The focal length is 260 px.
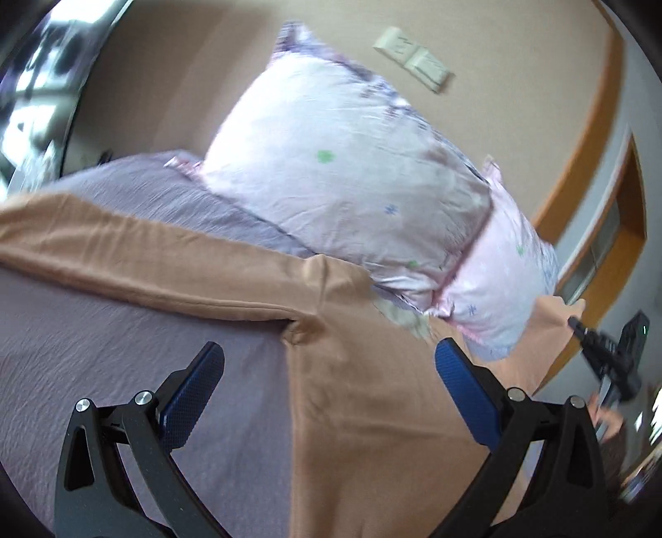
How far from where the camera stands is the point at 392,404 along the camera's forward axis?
218 millimetres

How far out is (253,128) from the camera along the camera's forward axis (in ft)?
1.121

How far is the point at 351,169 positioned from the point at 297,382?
0.305m

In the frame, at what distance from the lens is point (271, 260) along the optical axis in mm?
320

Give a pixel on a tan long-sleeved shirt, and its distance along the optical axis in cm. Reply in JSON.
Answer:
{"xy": [363, 396], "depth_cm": 20.6}

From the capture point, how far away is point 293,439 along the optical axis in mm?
142

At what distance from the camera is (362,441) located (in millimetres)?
165

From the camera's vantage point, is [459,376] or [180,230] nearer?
[459,376]

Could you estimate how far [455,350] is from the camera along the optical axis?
3.73 inches

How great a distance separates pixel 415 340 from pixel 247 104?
1.532ft

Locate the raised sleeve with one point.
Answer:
[546, 331]

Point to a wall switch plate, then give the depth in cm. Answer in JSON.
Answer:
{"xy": [414, 61], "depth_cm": 41.3}

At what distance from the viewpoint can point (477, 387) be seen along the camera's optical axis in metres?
0.070

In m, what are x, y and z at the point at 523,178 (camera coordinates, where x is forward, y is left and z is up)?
(0.558, -0.571, 0.268)

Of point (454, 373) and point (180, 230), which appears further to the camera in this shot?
point (180, 230)

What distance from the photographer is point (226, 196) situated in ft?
1.221

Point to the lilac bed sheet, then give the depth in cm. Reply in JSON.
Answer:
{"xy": [136, 356], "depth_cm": 12.0}

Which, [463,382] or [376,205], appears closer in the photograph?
[463,382]

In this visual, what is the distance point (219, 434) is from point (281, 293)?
172mm

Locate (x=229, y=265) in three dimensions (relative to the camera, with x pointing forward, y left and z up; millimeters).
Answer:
(259, 108, 4)

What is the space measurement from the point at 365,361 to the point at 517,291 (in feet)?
1.719
